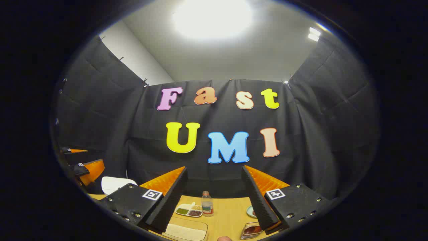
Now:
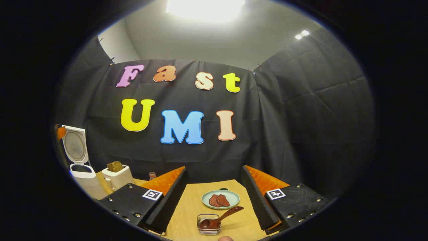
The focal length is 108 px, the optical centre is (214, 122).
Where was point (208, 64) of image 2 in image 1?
[244, 82]
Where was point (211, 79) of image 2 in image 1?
[250, 98]
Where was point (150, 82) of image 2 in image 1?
[192, 105]
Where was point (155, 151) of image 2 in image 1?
[203, 171]
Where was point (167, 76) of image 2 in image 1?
[208, 98]
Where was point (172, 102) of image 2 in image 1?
[216, 125]
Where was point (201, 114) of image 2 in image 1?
[246, 134]
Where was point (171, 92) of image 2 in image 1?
[214, 114]
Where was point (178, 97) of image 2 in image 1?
[222, 119]
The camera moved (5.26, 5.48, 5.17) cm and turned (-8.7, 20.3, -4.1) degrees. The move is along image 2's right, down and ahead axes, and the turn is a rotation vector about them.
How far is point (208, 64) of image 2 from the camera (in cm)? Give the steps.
In image 1: (244, 82)
Lens distortion: too large to triangulate
Depth ≈ 104.6 cm
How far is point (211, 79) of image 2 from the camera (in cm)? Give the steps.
In image 1: (250, 98)
Lens distortion: too large to triangulate
Depth ≈ 99.4 cm
